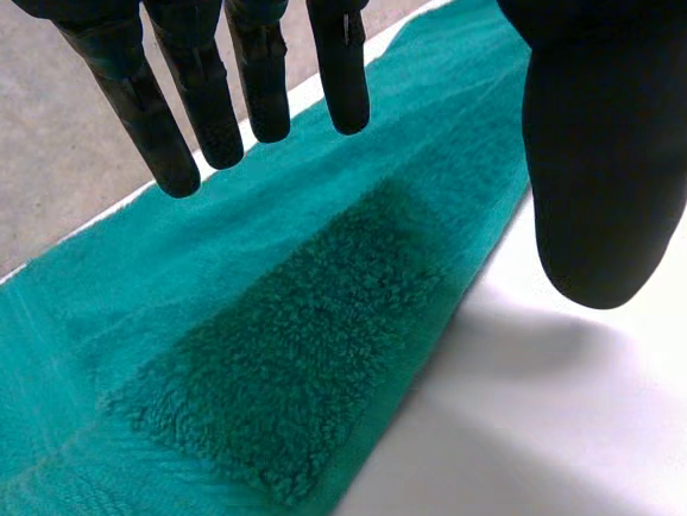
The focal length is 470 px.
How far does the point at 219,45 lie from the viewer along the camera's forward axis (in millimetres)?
690

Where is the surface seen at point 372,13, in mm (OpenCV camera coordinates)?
(52, -440, 838)

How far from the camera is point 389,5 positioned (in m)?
0.855

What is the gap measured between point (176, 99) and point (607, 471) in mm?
677

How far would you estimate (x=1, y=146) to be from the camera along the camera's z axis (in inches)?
22.07

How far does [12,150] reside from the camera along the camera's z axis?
56.7 centimetres

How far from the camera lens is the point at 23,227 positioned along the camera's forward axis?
23.05 inches

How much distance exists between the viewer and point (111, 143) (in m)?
0.629

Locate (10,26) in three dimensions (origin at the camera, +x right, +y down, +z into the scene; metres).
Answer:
(-0.394, -0.273, 0.548)

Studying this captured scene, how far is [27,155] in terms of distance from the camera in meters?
0.577

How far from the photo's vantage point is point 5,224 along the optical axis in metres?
0.574

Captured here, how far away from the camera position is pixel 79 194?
61.6 centimetres

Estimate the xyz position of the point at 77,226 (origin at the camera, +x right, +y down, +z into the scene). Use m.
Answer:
(-0.355, -0.042, 0.621)
